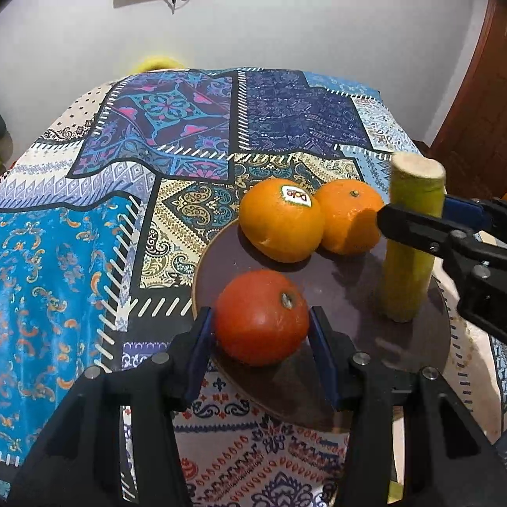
With the gripper opened to 6 cm, will the red tomato @ (261, 312) fit between the fingers? Return a boolean.

True

Distance of the dark round plate @ (339, 284) from the lens, in centimetres? Digits only.

18.0

